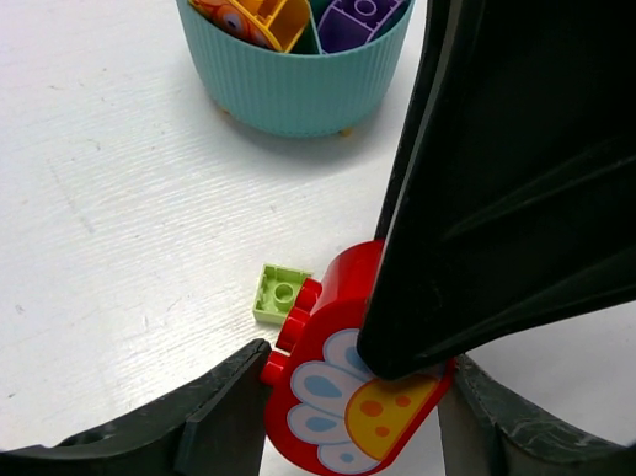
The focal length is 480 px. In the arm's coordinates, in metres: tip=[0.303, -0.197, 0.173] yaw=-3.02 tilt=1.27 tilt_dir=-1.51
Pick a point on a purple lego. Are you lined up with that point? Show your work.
Purple lego: pixel (352, 22)
Spot straight below the gripper: (354, 353)
Error right in the picture ≈ 0.004 m
Error up in the picture ≈ 0.215 m
Picture right, in the arm's axes = (cos(yaw), sin(yaw)) = (cos(-3.02), sin(-3.02)) = (-0.993, -0.121)
Picture up, in the arm's axes = (-sin(yaw), cos(yaw)) = (0.121, -0.993)
Move = error right × picture right + error up × picture up = 0.004 × (-0.993, -0.121) + 0.215 × (0.121, -0.993) = (0.022, -0.214) m
Goal = tip + move = (0.303, -0.197) + (0.022, -0.214) = (0.325, -0.411) m
Distance to move = √(0.022² + (-0.214)²) = 0.215 m
Lined up (within 0.02 m)? 0.215 ≥ 0.02, so no
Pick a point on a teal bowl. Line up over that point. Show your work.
Teal bowl: pixel (300, 96)
Spot straight below the gripper: (354, 353)
Error right in the picture ≈ -0.023 m
Error up in the picture ≈ 0.182 m
Picture right, in the arm's axes = (cos(yaw), sin(yaw)) = (cos(-3.02), sin(-3.02)) = (-0.993, -0.121)
Picture up, in the arm's axes = (-sin(yaw), cos(yaw)) = (0.121, -0.993)
Move = error right × picture right + error up × picture up = -0.023 × (-0.993, -0.121) + 0.182 × (0.121, -0.993) = (0.045, -0.178) m
Goal = tip + move = (0.303, -0.197) + (0.045, -0.178) = (0.348, -0.375) m
Distance to move = √(0.045² + (-0.178)²) = 0.184 m
Already lined up (within 0.02 m)? 0.184 ≥ 0.02, so no
